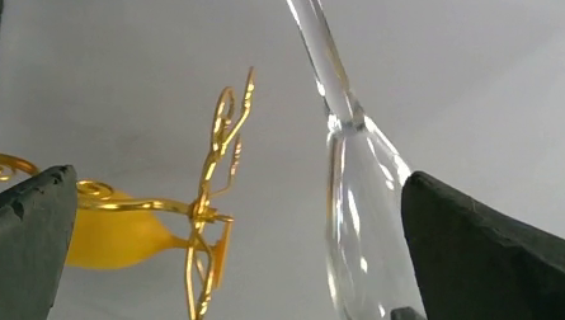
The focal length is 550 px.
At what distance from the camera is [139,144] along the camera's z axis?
737mm

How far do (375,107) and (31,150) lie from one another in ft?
1.553

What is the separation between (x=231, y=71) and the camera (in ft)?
2.340

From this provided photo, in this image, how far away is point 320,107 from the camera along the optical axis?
2.395 feet

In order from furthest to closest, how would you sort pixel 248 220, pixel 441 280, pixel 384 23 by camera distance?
pixel 248 220, pixel 384 23, pixel 441 280

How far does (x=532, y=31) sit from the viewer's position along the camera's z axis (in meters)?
0.701

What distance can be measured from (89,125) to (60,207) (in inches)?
25.00

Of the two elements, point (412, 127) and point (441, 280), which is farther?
point (412, 127)

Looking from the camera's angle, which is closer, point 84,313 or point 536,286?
point 536,286

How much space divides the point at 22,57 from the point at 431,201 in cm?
70.9

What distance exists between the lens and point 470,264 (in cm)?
10.8

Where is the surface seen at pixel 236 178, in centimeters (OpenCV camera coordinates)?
(-6.3, 2.4, 75.5)

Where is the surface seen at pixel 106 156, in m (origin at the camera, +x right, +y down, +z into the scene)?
(-0.243, -0.005, 0.742)

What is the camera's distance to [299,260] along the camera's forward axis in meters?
0.786

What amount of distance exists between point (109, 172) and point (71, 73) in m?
0.144

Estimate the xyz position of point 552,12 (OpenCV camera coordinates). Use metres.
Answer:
(0.339, -0.186, 0.695)

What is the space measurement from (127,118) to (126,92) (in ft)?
0.119

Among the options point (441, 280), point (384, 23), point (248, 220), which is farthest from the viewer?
point (248, 220)

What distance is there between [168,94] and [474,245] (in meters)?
0.650

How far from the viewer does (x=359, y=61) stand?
71.6cm

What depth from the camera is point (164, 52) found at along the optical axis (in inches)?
27.80

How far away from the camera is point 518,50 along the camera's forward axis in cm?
70.6

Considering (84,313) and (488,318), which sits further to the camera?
(84,313)
